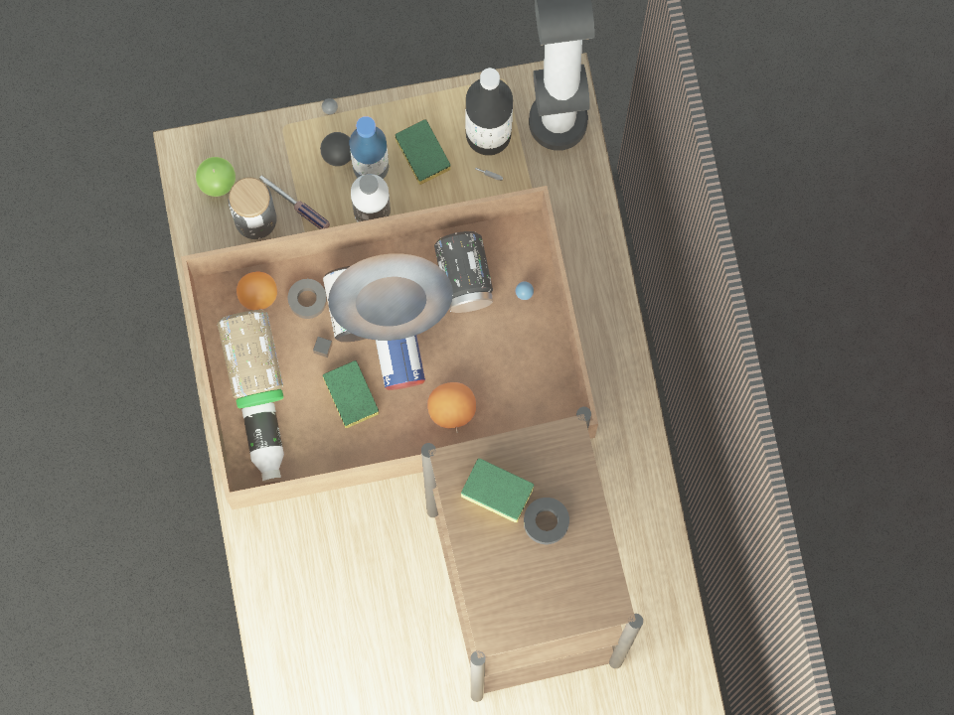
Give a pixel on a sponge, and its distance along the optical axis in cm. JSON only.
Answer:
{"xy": [422, 152], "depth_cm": 459.2}

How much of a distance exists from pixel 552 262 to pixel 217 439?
634mm

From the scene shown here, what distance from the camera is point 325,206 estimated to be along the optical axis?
4.600 metres

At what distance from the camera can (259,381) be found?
4397mm

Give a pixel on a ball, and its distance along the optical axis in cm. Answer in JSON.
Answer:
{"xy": [336, 149], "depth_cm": 456.3}

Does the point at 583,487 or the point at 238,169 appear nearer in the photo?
the point at 583,487

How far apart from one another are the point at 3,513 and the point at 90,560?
7.53 inches

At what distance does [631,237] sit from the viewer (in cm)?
540.3

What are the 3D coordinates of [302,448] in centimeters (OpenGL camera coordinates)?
(-28.3, -14.8, -451.1)

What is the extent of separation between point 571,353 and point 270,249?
519 millimetres

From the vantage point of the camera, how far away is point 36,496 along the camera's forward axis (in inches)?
208.33

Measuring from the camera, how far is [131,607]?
5247mm

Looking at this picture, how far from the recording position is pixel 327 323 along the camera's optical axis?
4.555 meters

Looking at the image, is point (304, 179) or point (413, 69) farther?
point (413, 69)

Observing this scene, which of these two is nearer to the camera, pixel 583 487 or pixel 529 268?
pixel 583 487

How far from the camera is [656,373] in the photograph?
210.47 inches

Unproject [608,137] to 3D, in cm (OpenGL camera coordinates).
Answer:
(25.8, 43.2, -544.7)

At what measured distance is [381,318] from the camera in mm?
4412

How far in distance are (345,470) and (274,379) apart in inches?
7.24
